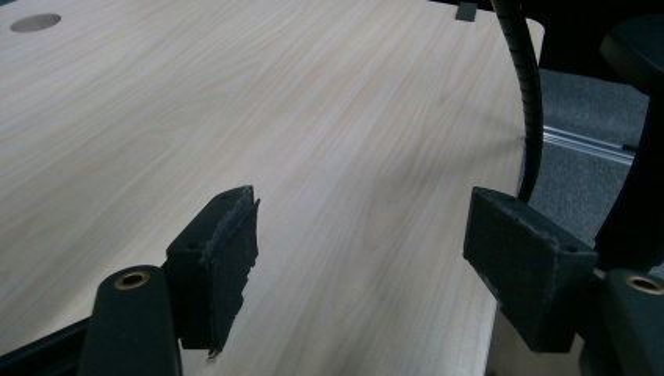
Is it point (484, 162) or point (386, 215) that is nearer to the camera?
point (386, 215)

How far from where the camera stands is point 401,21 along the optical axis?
37.3 cm

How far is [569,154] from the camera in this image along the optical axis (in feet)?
3.797

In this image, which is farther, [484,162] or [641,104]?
[641,104]

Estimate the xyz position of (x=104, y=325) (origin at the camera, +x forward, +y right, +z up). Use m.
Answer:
(0.054, -0.037, -0.022)

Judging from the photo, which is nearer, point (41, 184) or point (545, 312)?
point (545, 312)

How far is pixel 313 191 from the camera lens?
0.216m

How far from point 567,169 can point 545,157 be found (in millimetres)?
77

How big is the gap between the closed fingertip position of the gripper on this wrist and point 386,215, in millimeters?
94

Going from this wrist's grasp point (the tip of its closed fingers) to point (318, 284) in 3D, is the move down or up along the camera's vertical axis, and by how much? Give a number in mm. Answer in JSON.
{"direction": "down", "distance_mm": 42}

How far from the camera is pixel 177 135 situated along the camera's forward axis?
0.253 metres

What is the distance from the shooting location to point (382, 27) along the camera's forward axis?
36.4cm

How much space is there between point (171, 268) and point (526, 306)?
7.7cm

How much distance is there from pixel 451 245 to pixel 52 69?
378 mm

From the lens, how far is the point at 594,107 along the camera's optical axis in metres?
1.325

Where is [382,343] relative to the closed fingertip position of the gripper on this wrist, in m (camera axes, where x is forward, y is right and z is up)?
(0.043, 0.014, -0.065)

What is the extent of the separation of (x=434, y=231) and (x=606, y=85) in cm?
170.7

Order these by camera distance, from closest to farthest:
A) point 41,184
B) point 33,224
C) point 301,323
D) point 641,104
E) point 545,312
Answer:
point 545,312, point 301,323, point 33,224, point 41,184, point 641,104

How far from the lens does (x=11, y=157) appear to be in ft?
0.785

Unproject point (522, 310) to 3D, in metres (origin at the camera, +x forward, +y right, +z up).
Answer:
(0.078, 0.044, -0.028)

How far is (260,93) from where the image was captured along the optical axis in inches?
11.28

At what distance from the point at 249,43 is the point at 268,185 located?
0.195 meters

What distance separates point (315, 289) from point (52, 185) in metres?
0.189

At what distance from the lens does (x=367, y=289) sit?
174mm

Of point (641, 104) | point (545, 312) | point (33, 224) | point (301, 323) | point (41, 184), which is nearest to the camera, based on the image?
point (545, 312)

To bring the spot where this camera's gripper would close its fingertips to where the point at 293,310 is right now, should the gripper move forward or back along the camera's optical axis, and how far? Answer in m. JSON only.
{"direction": "forward", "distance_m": 0.054}

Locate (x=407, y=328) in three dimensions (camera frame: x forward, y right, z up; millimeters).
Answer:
(162, 36, -67)
